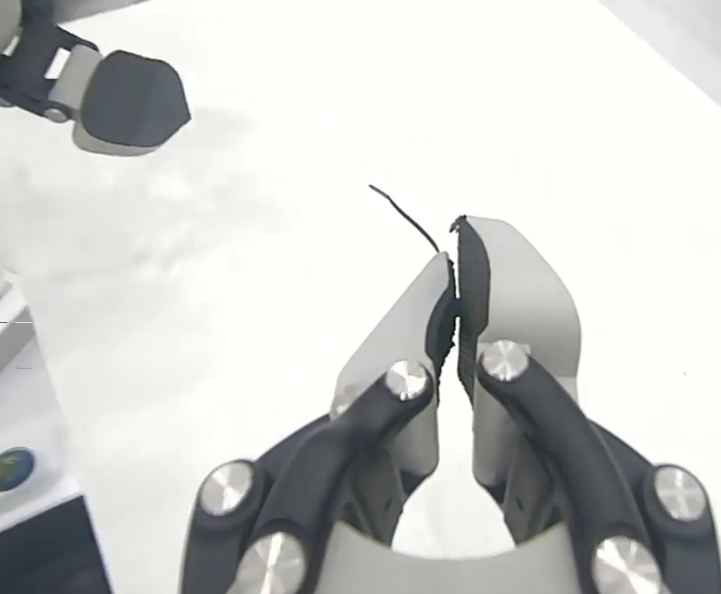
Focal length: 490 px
The spot at pixel (403, 250) appears at a camera distance of 13.9 in.
The 3D distance between the spot at pixel (170, 421) and the spot at pixel (21, 441) comes to 18.7 in.
The vector from the spot at pixel (78, 307) to the spot at pixel (406, 19) has a length of 14.9 in.
